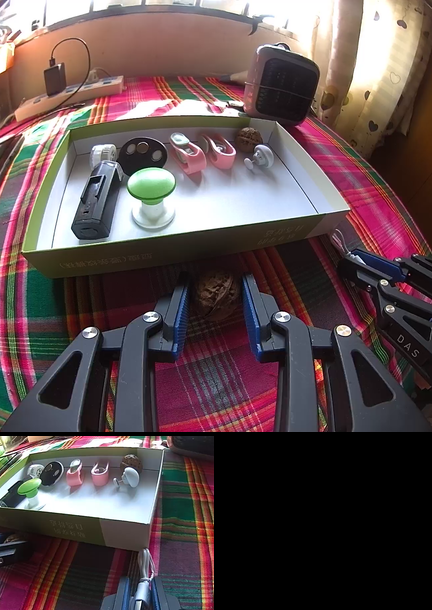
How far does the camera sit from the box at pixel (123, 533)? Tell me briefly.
0.133m or so.
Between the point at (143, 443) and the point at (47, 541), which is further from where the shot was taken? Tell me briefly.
It's the point at (143, 443).
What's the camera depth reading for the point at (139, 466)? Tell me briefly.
Estimated at 0.216m.
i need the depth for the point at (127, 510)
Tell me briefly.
Looks like 0.185m.
